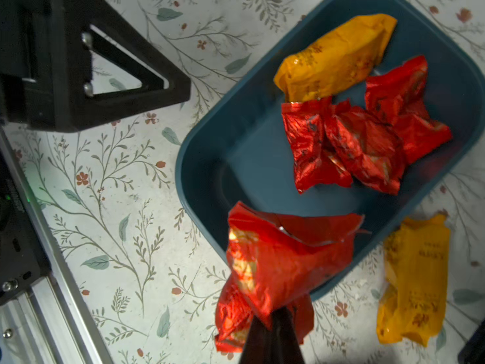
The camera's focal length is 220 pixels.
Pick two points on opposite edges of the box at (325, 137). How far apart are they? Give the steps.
True size: about 16.6 cm
Edges: (254, 65), (404, 217)
Size in pixels = sqrt((404 - 254)^2 + (217 - 65)^2) = 214 px
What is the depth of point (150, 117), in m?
0.258
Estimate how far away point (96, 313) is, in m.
0.240
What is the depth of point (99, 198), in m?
0.253
